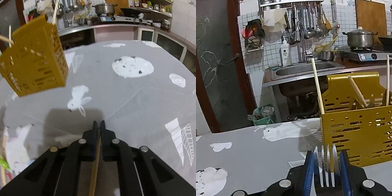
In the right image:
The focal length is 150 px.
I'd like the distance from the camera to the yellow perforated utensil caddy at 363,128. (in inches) About 8.7 inches from the camera.
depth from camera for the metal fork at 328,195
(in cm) 9.6 centimeters from the camera.
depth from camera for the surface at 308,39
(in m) It's about 1.379 meters away.
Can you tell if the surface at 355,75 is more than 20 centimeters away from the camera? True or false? True.
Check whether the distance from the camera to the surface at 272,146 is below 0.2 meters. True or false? False.
